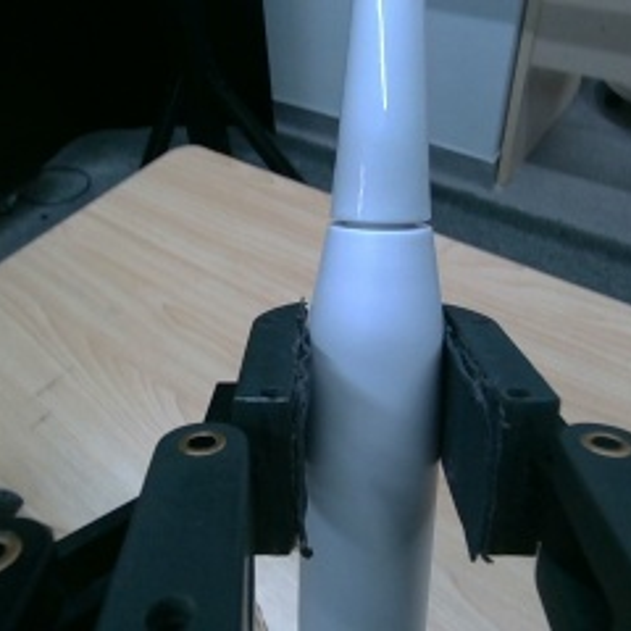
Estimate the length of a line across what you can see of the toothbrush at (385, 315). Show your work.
Real size: about 2.1 cm
Edge pixels: (308, 313), (442, 318)
Size in the image = sqrt((442 - 308)^2 + (318 - 313)^2) = 134 px
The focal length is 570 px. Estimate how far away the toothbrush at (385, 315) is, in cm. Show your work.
Depth = focal length * real size / size in the image = 570 * 2.1 / 134 = 8.9 cm
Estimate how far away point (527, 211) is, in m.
1.413
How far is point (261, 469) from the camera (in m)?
0.074
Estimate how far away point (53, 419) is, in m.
0.372
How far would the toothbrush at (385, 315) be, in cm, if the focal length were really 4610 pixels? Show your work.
Depth = focal length * real size / size in the image = 4610 * 2.1 / 134 = 72.2 cm
